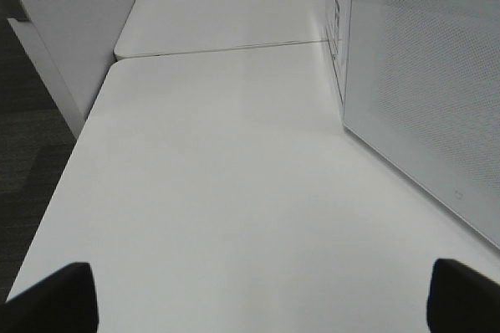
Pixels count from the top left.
how much do we translate the arm in the plane perpendicular to the gripper's axis to target the microwave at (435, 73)
Round it.
right by 0.15 m / up by 0.03 m

The microwave: how far in front of the fingers, along the direction the hand points? Round it.
approximately 0.27 m

